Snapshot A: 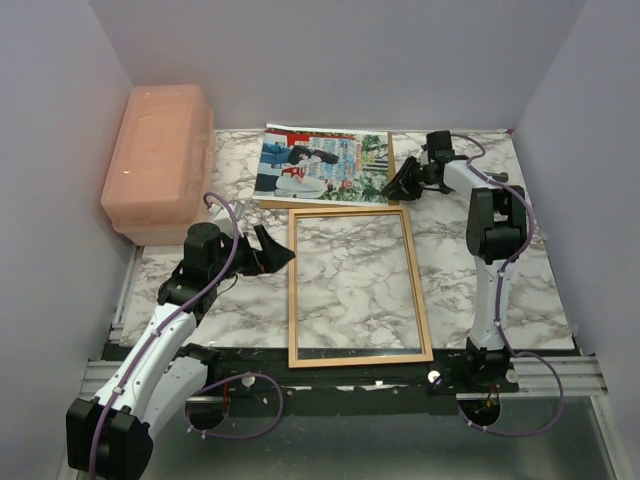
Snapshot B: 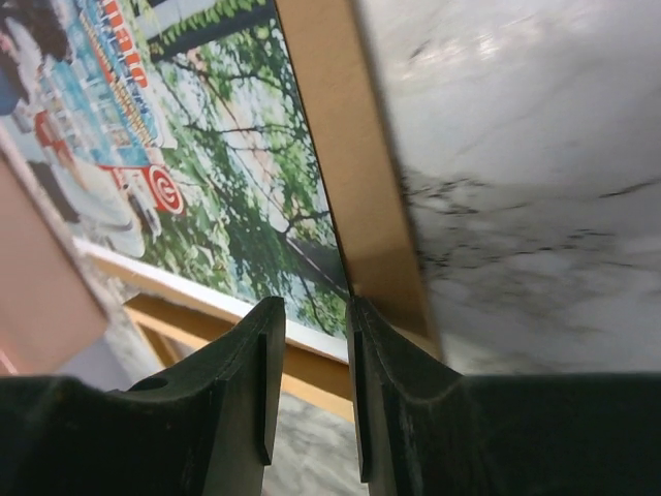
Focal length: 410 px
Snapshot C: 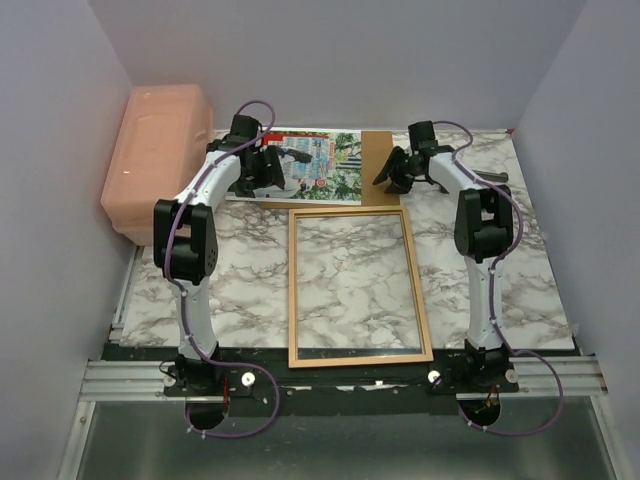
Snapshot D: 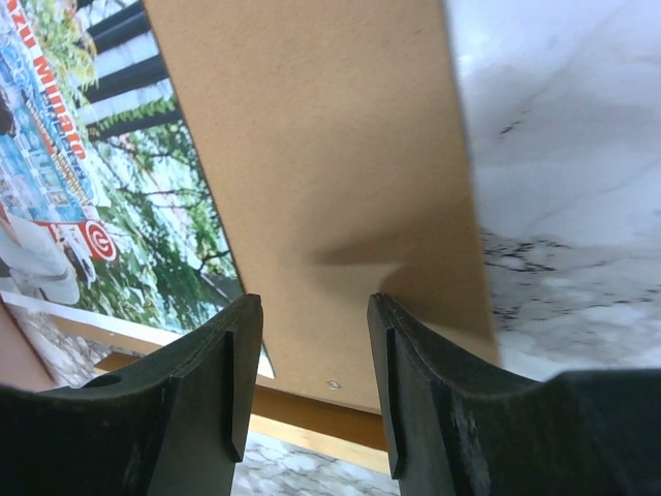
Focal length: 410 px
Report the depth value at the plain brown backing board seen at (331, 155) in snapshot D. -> ~5.3 inches
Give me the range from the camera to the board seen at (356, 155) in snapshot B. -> ~4.8 inches
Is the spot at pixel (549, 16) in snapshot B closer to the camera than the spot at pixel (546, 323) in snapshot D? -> Yes
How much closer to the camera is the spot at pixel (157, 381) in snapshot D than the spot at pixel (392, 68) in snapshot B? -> 1.2 inches
